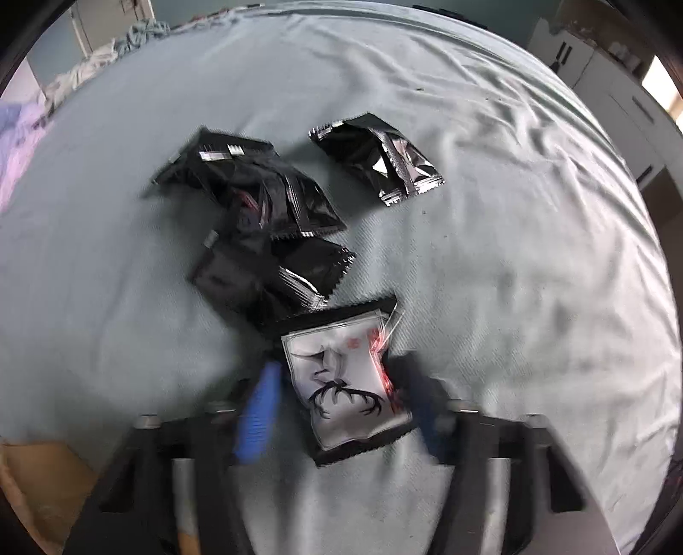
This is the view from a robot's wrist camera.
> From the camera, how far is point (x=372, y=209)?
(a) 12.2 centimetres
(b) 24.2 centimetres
(a) 12.2 centimetres
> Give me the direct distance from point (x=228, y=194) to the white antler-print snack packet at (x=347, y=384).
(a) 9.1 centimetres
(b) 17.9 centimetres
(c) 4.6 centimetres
(a) 9.1 centimetres
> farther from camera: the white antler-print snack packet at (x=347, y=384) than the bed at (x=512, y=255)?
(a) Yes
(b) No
(b) No
